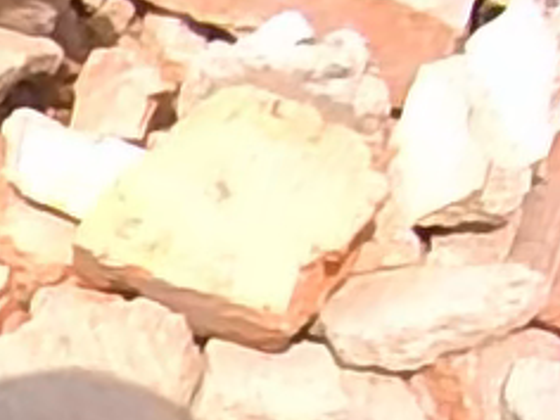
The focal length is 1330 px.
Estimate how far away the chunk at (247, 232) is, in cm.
47.6
